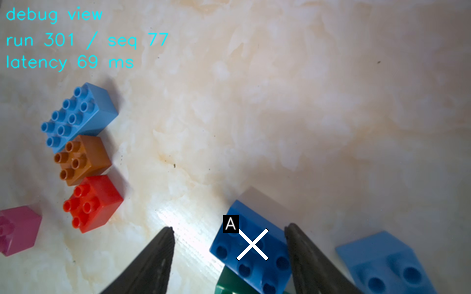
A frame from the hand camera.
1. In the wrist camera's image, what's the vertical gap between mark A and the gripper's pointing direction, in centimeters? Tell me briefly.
Approximately 1.0 centimeters down.
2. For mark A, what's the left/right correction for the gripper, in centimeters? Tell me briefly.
Roughly 1.3 centimeters to the right.
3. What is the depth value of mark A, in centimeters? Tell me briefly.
10.2 centimeters or so.
